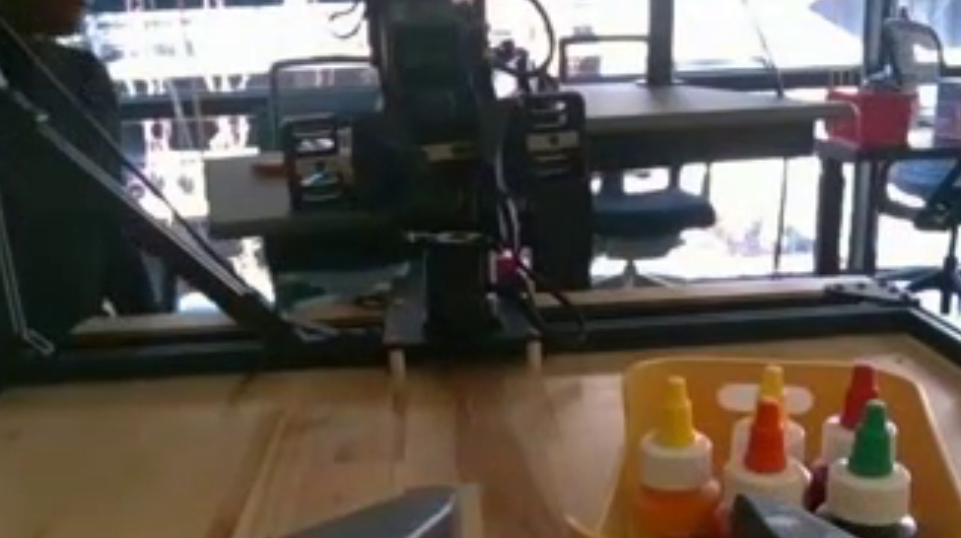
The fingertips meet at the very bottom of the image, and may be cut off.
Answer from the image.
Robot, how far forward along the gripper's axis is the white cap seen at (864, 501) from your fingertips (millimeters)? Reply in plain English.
The forward distance from the fingertips along the tool axis to the white cap seen at (864, 501) is 194 mm.
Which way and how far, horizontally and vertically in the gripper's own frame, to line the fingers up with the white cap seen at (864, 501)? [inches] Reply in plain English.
The sideways and vertical offset from the gripper's axis to the white cap seen at (864, 501) is 4 in right and 4 in down.
